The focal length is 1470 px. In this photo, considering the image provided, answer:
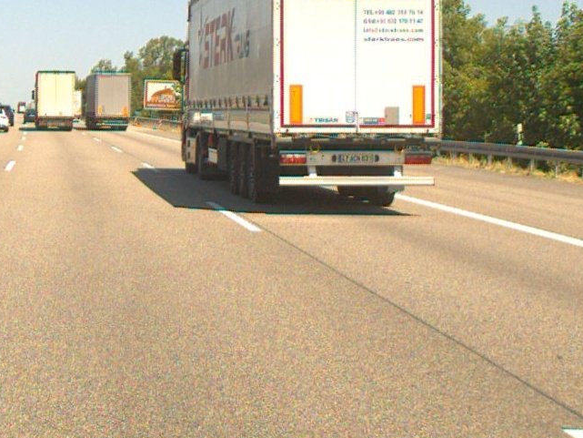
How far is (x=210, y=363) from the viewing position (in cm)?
898

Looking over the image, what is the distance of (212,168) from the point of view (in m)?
31.8

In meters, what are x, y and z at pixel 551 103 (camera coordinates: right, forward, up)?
(8.10, 47.50, 3.51)

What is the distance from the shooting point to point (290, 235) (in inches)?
720

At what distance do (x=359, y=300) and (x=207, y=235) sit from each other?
6046mm

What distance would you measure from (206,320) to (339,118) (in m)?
10.7

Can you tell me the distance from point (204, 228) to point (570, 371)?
1054cm

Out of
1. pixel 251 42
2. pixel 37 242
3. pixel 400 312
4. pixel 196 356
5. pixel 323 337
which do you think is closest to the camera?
pixel 196 356

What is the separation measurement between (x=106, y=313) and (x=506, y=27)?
144ft

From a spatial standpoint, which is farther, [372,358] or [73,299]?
[73,299]

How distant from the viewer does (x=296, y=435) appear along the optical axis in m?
7.15

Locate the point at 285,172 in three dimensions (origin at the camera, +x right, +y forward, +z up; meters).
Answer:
(-0.11, 23.45, 0.70)

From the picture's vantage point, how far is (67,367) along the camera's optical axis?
874cm

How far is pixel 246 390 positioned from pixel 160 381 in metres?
0.50

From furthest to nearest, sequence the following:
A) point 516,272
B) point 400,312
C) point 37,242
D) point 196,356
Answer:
point 37,242 > point 516,272 > point 400,312 > point 196,356

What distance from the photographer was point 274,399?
8001 millimetres

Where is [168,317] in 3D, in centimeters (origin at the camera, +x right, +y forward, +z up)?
(-91, 1090, -69)

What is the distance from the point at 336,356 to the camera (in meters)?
9.37

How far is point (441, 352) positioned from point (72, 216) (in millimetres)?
12096

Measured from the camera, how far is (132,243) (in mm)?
16718

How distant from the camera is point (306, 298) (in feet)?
40.1

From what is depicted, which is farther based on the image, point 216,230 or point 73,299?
point 216,230

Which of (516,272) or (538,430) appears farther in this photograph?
(516,272)
